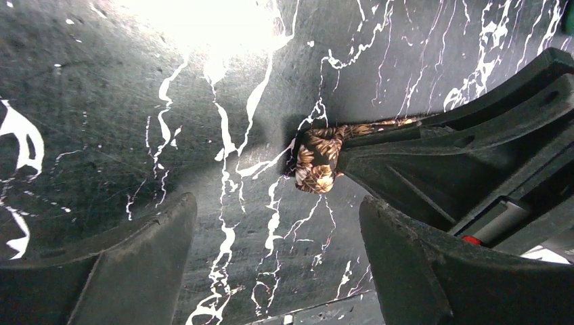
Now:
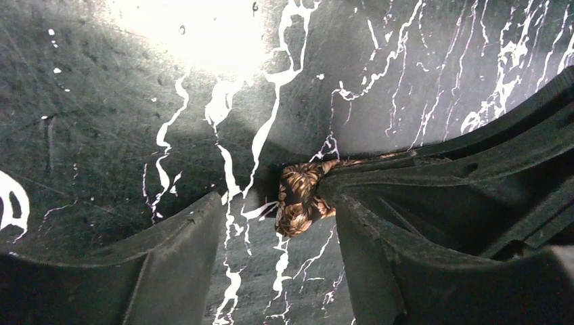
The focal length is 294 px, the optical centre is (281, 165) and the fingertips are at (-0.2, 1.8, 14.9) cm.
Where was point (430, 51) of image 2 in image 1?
[414, 26]
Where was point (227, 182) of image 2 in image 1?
[223, 139]
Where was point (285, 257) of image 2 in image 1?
[277, 217]
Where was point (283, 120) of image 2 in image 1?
[275, 83]
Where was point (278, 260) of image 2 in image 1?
[270, 219]
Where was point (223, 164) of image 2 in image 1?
[220, 121]
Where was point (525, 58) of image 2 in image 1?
[505, 39]
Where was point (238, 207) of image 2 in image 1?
[233, 164]
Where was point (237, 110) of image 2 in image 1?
[233, 70]
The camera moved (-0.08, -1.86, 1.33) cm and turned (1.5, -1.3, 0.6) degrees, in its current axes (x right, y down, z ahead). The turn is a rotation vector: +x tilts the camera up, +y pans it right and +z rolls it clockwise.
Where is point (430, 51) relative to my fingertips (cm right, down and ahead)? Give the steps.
Same point in image 1: (414, 26)
Lens distortion: small
Corrected for the turn = (414, 26) rotated by (-1.5, 1.3, -0.6) degrees = (419, 32)
Shift in y = 32 - 51 = -19 px
Pixels from centre = 32 - 165 = -133 px
Depth = (focal length × move down - pixels from centre × move ahead) / shift = (294 × (-1.86) - (-133) × 1.33) / (-19) = (-546.84 - (-176.89)) / (-19) = -369.95 / (-19) = 19.5 cm
Right of the camera ≈ 10.0 cm
Down from the camera ≈ -7.7 cm
From the fingertips = (right, down, depth) - fingertips = (10.0, -7.7, 19.5) - (-0.2, 1.8, 14.9) = (10.2, -9.5, 4.6) cm
Between the fingers? no
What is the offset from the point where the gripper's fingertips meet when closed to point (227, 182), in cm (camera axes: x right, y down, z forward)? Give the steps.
Same point in image 1: (223, 139)
Lens distortion: small
Corrected for the turn = (223, 139) rotated by (-1.5, 1.3, -0.6) degrees = (230, 147)
Shift in y = 147 - 182 = -35 px
Pixels from centre = 147 - 165 = -18 px
Depth = (focal length × move down - pixels from centre × move ahead) / shift = (294 × (-1.86) - (-18) × 1.33) / (-35) = (-546.84 - (-23.94)) / (-35) = -522.9 / (-35) = 14.9 cm
Right of the camera = (x - centre x) × depth / focal length = (227 - 281) × 14.9 / 294 = -2.7 cm
Down from the camera = (y - centre y) × depth / focal length = (182 - 165) × 14.9 / 294 = 0.9 cm
From the fingertips = (right, down, depth) - fingertips = (-2.7, 0.9, 14.9) - (-0.2, 1.8, 14.9) = (-2.5, -0.9, 0.0) cm
Between the fingers? maybe
